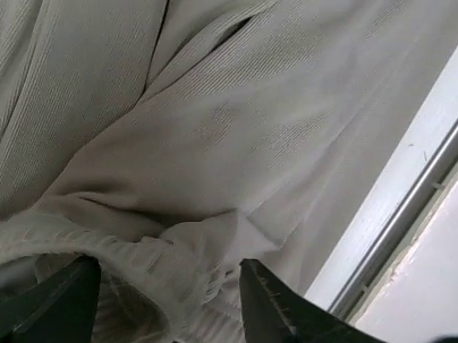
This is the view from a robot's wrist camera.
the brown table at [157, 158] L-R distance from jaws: can't see any brown table
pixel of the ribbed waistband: [159, 265]
